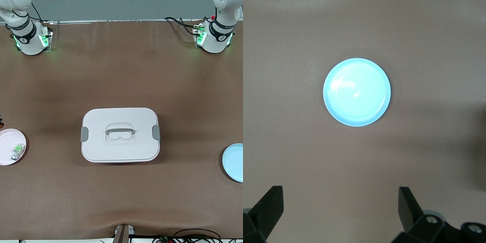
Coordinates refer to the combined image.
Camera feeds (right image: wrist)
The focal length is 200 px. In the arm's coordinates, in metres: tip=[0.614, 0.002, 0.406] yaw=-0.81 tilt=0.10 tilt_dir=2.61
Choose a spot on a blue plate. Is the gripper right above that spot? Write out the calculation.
Blue plate: at (357, 92)
Going straight down, the gripper lands at: (363, 128)
Error right in the picture ≈ -0.015 m
Error up in the picture ≈ 0.104 m
Picture right, in the arm's axes = (cos(yaw), sin(yaw)) = (cos(-0.81), sin(-0.81)) = (0.689, -0.724)
Picture up, in the arm's axes = (-sin(yaw), cos(yaw)) = (0.724, 0.689)
Move = error right * picture right + error up * picture up = -0.015 * (0.689, -0.724) + 0.104 * (0.724, 0.689) = (0.065, 0.083) m
Target = tip + move = (0.614, 0.002) + (0.065, 0.083) = (0.679, 0.085) m
Length of the move = sqrt(0.065^2 + 0.083^2) = 0.105 m
Lined up (within 0.02 m)? 0.105 >= 0.02, so no
